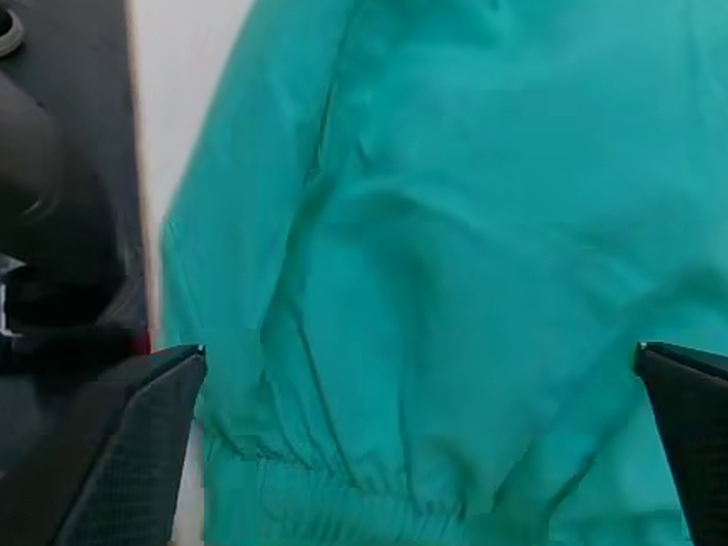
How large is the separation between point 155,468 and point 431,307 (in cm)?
8.8

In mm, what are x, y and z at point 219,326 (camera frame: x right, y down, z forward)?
(-34, 12, 152)

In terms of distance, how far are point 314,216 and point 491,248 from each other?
46 mm

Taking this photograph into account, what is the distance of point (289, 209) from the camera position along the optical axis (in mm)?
161

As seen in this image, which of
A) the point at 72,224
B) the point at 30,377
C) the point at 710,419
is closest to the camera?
the point at 710,419

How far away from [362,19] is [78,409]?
0.475 ft

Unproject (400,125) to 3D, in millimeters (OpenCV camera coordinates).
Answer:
(10, -39, 174)

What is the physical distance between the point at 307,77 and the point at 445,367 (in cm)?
8.3

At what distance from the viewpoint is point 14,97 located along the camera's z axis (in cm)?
37.2

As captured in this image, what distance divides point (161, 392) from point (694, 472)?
7.3 cm

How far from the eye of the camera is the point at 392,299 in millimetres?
161

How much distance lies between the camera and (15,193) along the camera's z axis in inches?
15.11

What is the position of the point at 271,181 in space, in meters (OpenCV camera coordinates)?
(-0.023, -0.022, 0.162)

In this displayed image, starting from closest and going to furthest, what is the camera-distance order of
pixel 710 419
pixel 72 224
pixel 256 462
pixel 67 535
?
pixel 67 535
pixel 710 419
pixel 256 462
pixel 72 224

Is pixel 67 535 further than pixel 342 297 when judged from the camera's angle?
No

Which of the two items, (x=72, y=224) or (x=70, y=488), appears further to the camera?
(x=72, y=224)

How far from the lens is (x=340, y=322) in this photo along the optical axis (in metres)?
0.158

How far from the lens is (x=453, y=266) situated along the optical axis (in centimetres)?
15.7

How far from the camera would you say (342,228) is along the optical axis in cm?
16.8

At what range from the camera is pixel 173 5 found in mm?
197

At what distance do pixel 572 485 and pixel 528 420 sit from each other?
0.059ft

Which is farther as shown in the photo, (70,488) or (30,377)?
(30,377)

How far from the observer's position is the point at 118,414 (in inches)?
2.91
